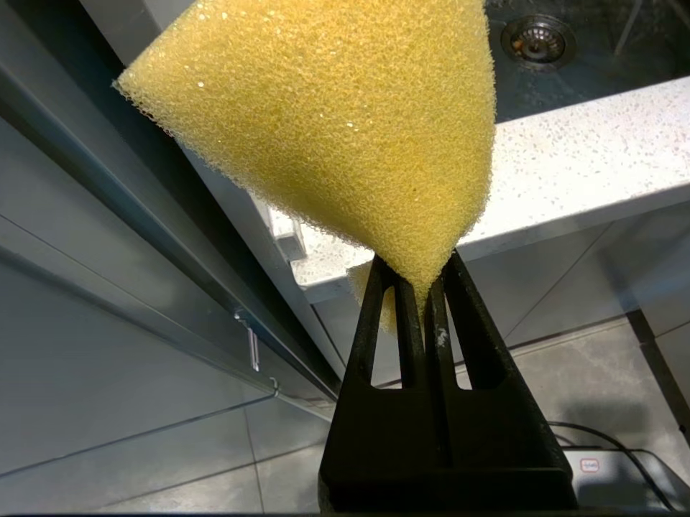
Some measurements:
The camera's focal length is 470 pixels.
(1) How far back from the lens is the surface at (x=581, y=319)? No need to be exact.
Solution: Around 37 inches.
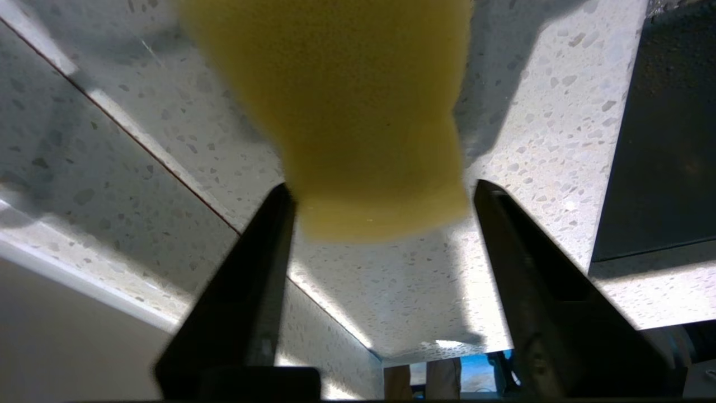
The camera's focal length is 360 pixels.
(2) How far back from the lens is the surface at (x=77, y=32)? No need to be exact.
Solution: Around 4 inches.
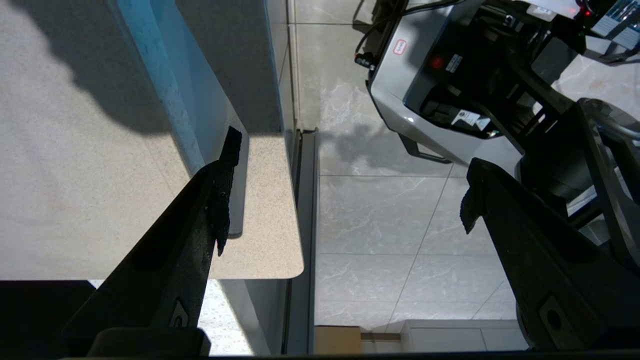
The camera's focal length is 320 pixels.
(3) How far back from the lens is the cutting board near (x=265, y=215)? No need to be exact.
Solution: Around 7 inches.
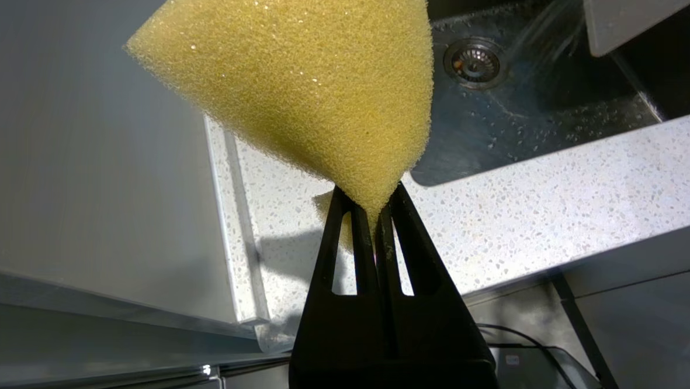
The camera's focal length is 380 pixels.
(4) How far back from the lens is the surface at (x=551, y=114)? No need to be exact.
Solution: Around 25 inches.
